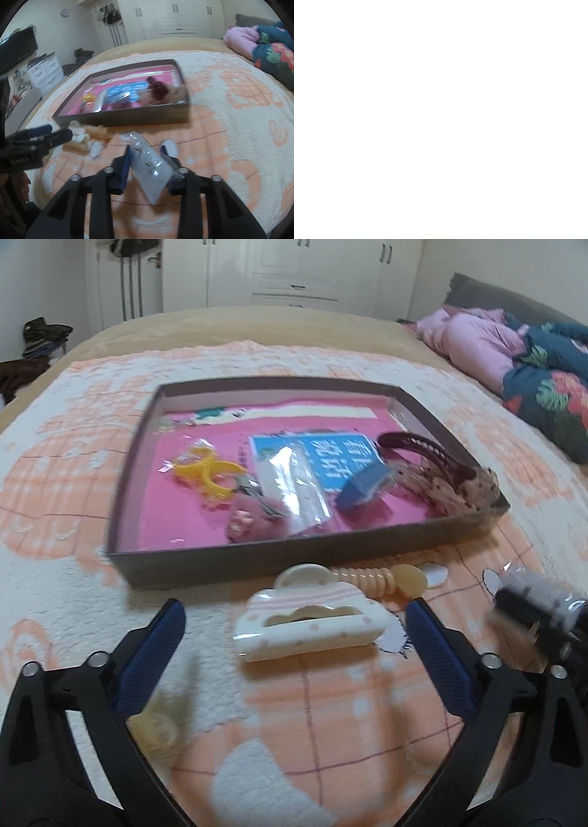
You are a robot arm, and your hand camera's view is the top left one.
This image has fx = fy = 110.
what depth is the point at x=94, y=124 at
In centimeters, please. Just the number. 19.9
what depth is the box at x=128, y=119 at
In centimeters, please. Just the number. 18.2
what depth is the earring bag at x=150, y=165 at
In centimeters, please. Just the number. 8.7
